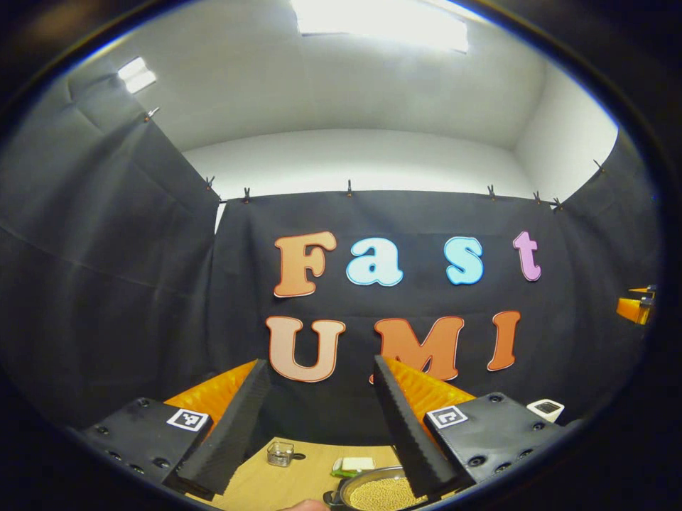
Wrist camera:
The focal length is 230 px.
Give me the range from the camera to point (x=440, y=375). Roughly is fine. About 68 cm
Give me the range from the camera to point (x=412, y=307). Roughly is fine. About 80 cm
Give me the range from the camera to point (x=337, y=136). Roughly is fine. About 211 cm
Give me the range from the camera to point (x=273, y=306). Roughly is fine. About 89 cm
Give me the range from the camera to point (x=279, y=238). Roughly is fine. About 101 cm
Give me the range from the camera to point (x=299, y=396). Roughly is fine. About 71 cm
